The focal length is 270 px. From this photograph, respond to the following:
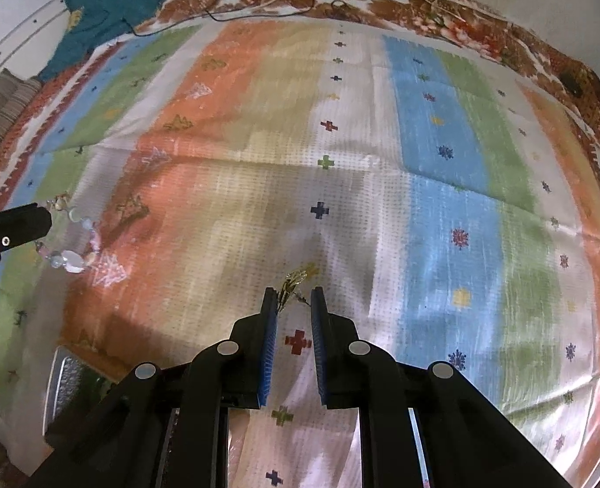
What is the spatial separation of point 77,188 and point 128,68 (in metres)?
0.303

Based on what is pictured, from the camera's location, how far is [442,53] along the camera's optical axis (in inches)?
15.39

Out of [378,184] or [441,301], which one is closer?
[441,301]

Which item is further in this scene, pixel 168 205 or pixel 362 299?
pixel 168 205

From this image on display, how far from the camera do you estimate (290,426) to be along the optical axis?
0.529ft

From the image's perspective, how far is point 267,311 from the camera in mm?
103

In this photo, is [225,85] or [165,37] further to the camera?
[165,37]

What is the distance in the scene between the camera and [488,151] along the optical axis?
11.01 inches

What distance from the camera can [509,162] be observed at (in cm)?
27.6

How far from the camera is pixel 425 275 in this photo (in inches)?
8.46

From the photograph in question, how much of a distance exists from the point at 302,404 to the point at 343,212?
162 millimetres

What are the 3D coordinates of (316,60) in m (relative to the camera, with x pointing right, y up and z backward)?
(0.025, 0.280, -0.344)

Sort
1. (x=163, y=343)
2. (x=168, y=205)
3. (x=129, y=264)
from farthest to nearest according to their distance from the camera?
(x=168, y=205) > (x=129, y=264) > (x=163, y=343)

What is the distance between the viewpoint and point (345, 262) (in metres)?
0.219

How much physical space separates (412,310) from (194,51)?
511 millimetres

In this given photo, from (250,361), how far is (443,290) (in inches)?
7.65

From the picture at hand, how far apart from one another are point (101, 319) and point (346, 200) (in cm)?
25.6

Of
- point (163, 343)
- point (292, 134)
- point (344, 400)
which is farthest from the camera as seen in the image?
point (292, 134)

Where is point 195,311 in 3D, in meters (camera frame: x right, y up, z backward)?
(-0.085, -0.056, -0.204)

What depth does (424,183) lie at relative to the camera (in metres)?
0.248

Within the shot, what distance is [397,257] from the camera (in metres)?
0.221

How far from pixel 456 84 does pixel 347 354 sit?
1.562 ft

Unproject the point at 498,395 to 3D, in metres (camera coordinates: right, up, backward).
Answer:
(0.183, -0.142, -0.168)
